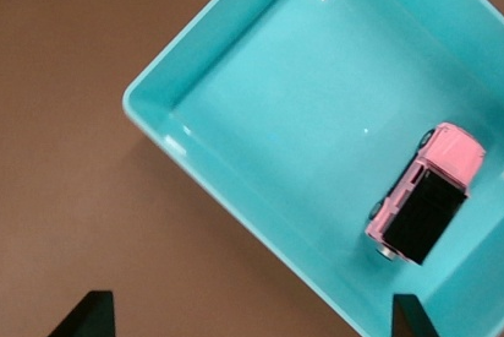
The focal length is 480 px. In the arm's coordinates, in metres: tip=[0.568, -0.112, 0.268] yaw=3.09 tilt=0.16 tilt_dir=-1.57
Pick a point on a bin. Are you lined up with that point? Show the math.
Bin: pixel (226, 5)
Where the gripper would land: (277, 209)
Gap right in the picture ≈ -0.033 m
Gap up in the picture ≈ 0.163 m
Picture right, in the arm's axes = (cos(yaw), sin(yaw)) = (cos(3.09), sin(3.09)) = (-0.999, 0.052)
Picture up, in the arm's axes = (-sin(yaw), cos(yaw)) = (-0.052, -0.999)
Move = gap right * picture right + gap up * picture up = -0.033 * (-0.999, 0.052) + 0.163 * (-0.052, -0.999) = (0.024, -0.165) m
New position = tip + move = (0.568, -0.112) + (0.024, -0.165) = (0.592, -0.277) m
Length of the move = sqrt(0.024^2 + (-0.165)^2) = 0.167 m
Lined up (within 0.02 m)? 0.167 >= 0.02, so no
